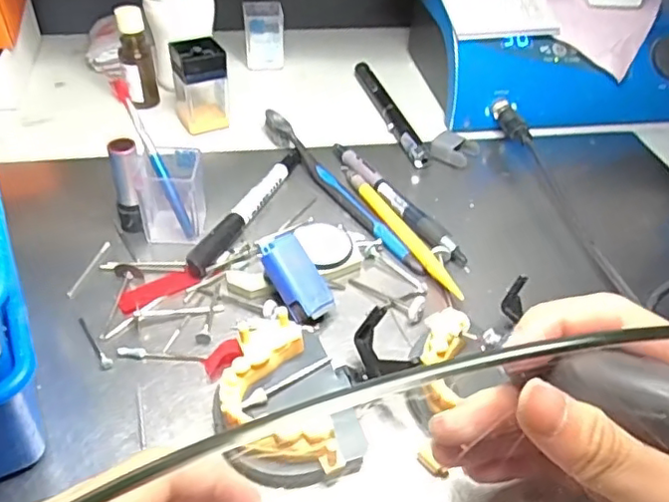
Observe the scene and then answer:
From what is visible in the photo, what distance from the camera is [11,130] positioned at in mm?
445

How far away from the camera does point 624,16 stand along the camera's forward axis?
482 mm

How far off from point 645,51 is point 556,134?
96mm

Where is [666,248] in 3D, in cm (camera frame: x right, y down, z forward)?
(22.0, -0.2, 39.8)

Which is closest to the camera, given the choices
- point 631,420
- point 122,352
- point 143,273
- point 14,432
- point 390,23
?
point 631,420

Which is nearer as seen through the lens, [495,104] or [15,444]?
[15,444]

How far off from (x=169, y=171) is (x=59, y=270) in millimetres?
85

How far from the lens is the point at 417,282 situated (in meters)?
0.350

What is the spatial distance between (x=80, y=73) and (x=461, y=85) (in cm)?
32.9

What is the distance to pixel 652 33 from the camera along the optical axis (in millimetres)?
485

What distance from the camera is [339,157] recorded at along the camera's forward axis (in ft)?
1.448

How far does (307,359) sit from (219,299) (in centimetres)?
6.9

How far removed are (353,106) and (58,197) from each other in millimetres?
247

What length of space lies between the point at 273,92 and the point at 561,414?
410 millimetres

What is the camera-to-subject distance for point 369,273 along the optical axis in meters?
0.363

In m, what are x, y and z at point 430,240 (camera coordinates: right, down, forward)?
(0.060, -0.006, 0.374)

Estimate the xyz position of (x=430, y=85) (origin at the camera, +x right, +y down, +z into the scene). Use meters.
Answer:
(0.086, -0.149, 0.539)

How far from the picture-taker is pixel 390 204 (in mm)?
395

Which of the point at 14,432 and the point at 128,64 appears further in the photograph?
the point at 128,64

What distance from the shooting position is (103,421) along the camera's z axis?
277mm

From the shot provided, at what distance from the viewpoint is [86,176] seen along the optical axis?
40.5 cm

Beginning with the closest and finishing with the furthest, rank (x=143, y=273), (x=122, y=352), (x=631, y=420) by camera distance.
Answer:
(x=631, y=420)
(x=122, y=352)
(x=143, y=273)
